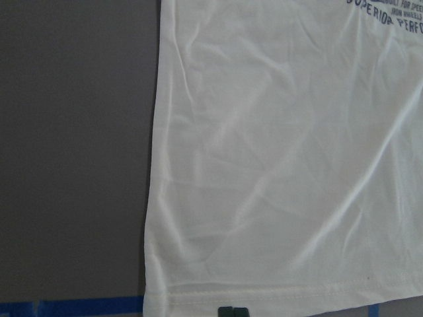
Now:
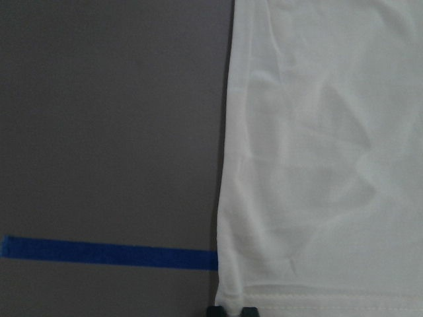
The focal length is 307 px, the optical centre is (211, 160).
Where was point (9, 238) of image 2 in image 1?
[43, 302]
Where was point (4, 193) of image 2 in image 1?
[36, 267]
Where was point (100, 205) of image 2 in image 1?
[114, 267]
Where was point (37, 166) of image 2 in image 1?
[62, 242]
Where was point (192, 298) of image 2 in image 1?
out of view
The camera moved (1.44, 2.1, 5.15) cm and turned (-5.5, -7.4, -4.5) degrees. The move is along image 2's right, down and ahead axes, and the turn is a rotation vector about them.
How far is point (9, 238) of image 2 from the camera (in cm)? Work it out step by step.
In image 1: (43, 302)
Lens distortion: small
Without the rotation = (43, 302) rotated by (5.5, 7.4, 4.5) degrees = (88, 250)
Disparity in x = 88 - 9 = 79 px
Pixels from centre = 88 - 211 = -123 px
Depth = (focal length * move right - pixels from centre * move ahead) / disparity = (307 * 1.44 - (-123) * 5.15) / 79 = (442.08 - (-633.45)) / 79 = 1075.53 / 79 = 13.6 cm
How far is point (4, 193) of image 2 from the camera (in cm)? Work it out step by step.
In image 1: (36, 267)
Lens distortion: small
Without the rotation = (36, 267) rotated by (5.5, 7.4, 4.5) degrees = (83, 218)
Disparity in x = 83 - 4 = 79 px
Pixels from centre = 83 - 211 = -128 px
Depth = (focal length * move right - pixels from centre * move ahead) / disparity = (307 * 1.44 - (-128) * 5.15) / 79 = (442.08 - (-659.2)) / 79 = 1101.28 / 79 = 13.9 cm
